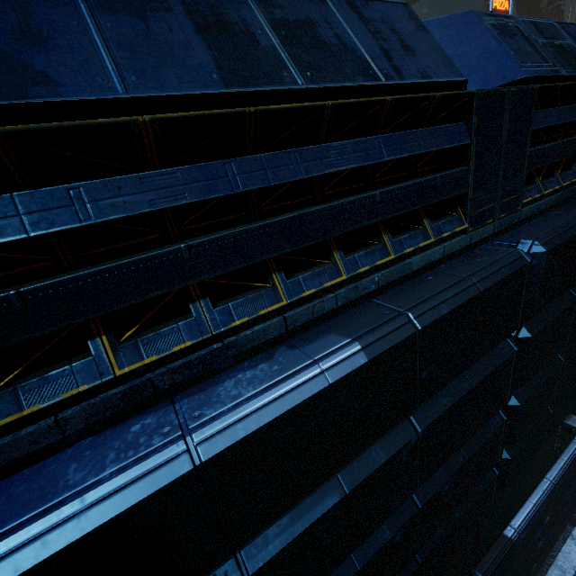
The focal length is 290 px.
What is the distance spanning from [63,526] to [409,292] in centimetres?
229

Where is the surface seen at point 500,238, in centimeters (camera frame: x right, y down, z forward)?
(219, -51, 297)

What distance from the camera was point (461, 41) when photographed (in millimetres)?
2863

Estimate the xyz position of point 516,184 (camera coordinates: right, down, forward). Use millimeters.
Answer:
(2339, -1057, 2953)

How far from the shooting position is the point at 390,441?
7.14 feet

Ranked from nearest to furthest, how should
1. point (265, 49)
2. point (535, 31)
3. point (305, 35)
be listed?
point (265, 49)
point (305, 35)
point (535, 31)

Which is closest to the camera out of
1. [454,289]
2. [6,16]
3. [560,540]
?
[6,16]

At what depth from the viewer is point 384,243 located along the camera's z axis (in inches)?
88.4

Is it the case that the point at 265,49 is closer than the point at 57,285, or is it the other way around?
the point at 57,285

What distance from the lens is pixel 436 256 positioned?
8.29 feet

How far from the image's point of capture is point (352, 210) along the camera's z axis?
1.94 m

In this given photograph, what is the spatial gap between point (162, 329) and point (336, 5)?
8.37 ft

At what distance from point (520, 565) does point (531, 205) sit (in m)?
7.57

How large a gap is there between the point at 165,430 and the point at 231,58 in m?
1.93

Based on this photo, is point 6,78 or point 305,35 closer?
point 6,78

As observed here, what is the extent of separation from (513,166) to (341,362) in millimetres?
2771

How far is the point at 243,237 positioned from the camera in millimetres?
1591

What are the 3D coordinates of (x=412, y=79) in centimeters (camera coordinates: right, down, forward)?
(89, -148, 205)

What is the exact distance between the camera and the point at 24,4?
1.25 meters

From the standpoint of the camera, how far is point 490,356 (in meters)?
2.78

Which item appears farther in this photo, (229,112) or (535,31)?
(535,31)

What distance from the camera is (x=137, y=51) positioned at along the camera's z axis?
1.35 metres

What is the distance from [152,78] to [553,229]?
3691 mm
